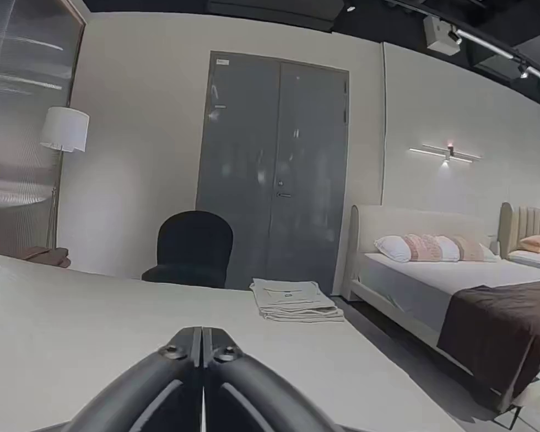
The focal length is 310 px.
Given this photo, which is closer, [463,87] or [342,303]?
[342,303]

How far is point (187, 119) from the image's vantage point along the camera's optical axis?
272.1 cm

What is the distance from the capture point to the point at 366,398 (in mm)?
617

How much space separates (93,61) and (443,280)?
350.2 centimetres

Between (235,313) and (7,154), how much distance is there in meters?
1.959

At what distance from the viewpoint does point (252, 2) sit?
2525 millimetres

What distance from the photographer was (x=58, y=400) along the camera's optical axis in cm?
42.0

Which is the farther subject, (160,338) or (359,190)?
(359,190)

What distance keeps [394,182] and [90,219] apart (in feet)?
9.954

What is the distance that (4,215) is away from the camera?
65.61 inches

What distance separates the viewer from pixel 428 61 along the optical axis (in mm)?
3200

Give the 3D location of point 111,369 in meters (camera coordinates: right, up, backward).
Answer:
(-0.332, -0.347, -0.577)

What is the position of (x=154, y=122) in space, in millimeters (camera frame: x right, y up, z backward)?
(-1045, 862, -2650)

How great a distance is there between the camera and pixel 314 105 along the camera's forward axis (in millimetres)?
2973

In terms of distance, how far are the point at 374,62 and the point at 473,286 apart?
2.499 meters

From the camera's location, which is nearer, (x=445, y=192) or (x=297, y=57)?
(x=297, y=57)

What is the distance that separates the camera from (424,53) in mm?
3226

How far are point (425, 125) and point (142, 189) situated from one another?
3.072m

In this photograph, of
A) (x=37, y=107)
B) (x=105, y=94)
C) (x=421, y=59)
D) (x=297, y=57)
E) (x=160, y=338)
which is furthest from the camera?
(x=421, y=59)

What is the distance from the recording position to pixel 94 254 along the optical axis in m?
2.566

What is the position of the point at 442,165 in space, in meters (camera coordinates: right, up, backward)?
(2.001, 0.536, -3.280)

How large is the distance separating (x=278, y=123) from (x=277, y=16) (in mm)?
1118

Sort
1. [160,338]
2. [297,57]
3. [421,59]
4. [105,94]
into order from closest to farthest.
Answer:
[160,338] < [105,94] < [297,57] < [421,59]
